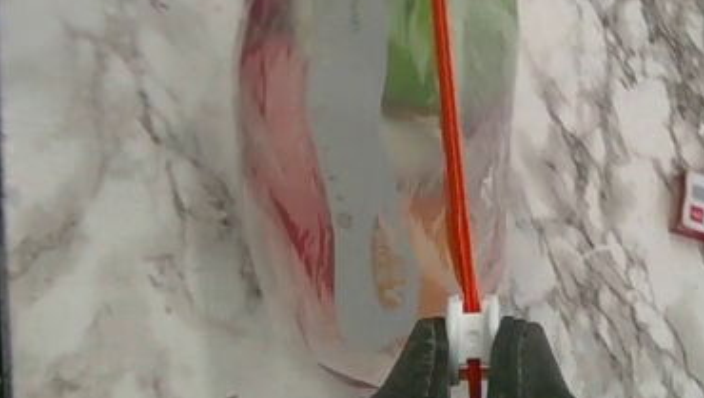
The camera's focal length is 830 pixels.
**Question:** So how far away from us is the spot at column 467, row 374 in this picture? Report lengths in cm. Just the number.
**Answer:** 12.1

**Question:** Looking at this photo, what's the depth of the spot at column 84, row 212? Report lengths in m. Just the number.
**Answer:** 0.436

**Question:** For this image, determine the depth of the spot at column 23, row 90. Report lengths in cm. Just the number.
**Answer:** 45.2

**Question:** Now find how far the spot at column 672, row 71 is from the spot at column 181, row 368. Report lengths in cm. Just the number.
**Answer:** 34.4

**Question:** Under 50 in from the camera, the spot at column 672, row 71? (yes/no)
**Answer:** yes

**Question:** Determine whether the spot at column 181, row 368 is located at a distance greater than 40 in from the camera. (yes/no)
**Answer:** no

